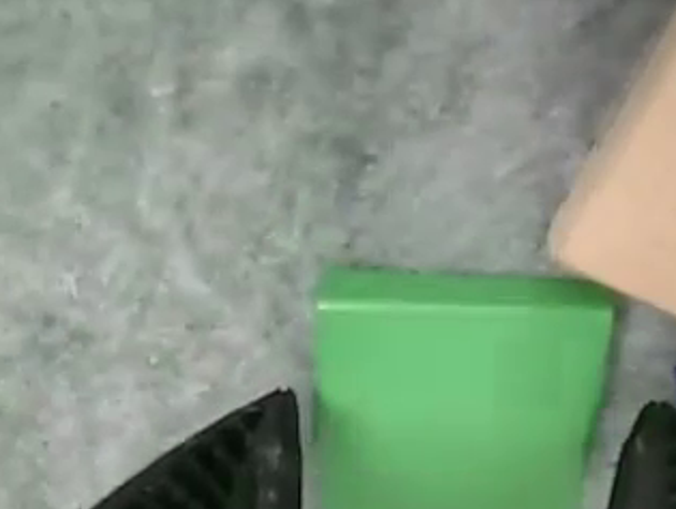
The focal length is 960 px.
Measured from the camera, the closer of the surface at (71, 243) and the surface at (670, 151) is the surface at (670, 151).
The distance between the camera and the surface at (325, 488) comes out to 13.2 cm.
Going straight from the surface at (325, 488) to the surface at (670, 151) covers 6.4 cm.
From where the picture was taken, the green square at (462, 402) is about 12.4 cm away.
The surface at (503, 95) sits 11.5 cm from the camera.
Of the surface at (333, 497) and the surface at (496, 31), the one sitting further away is the surface at (333, 497).
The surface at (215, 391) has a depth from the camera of 13.9 cm.
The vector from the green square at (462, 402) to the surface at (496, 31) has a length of 4.7 cm.
